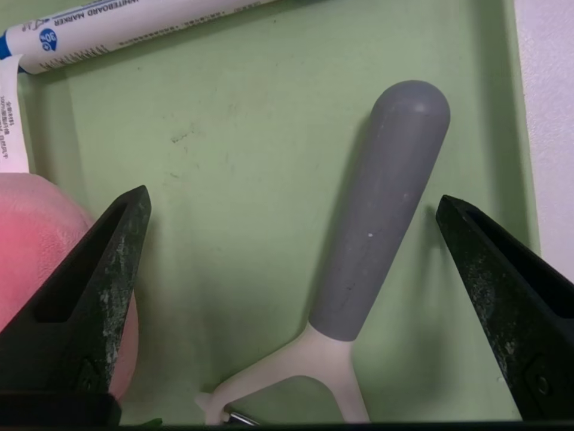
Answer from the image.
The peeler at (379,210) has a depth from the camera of 120 mm.
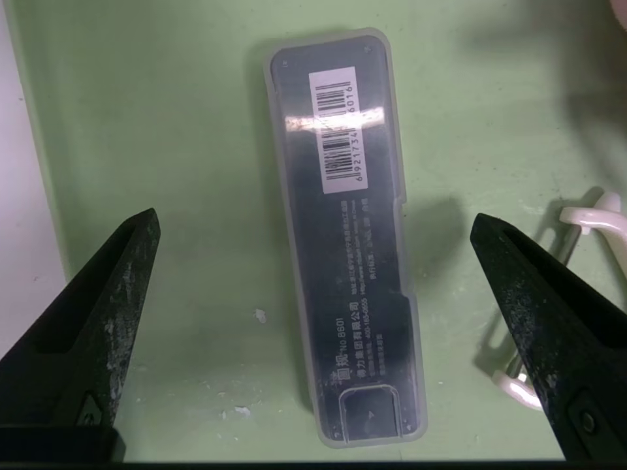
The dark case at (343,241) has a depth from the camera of 126 mm.
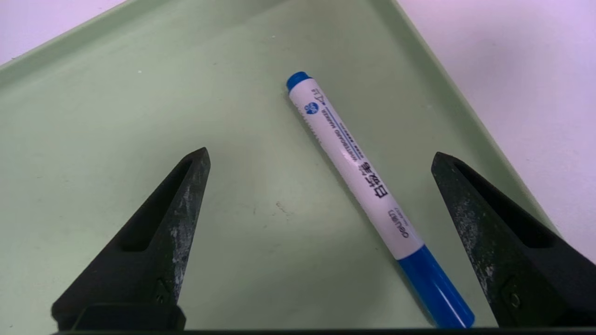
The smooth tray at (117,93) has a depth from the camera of 185 mm.
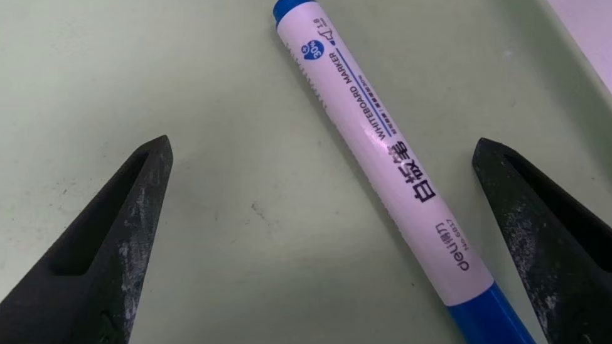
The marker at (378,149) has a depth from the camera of 119 mm.
